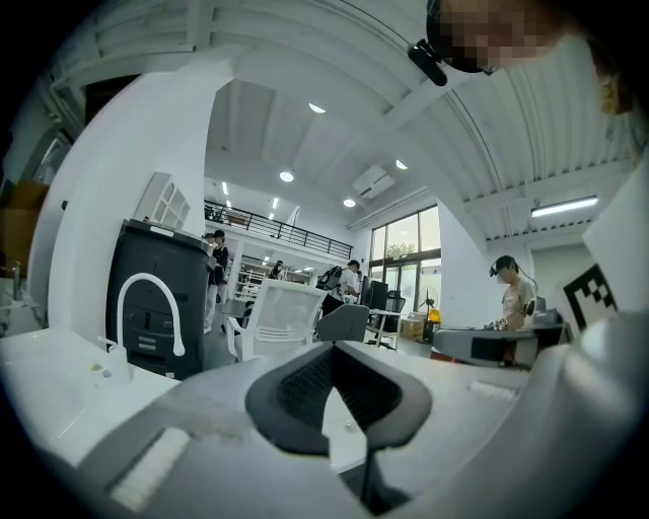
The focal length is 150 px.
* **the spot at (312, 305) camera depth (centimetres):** 96
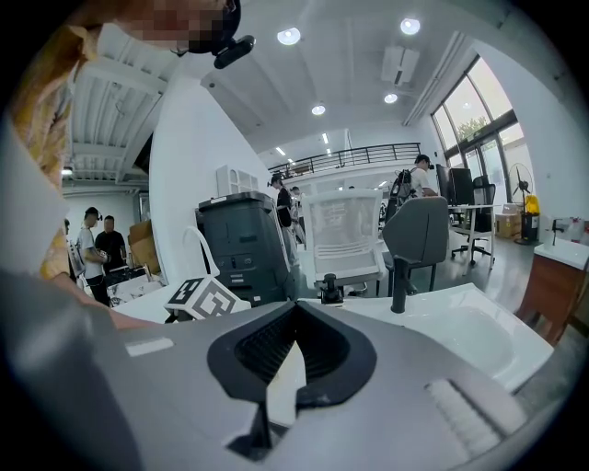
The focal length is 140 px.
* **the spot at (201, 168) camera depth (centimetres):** 175
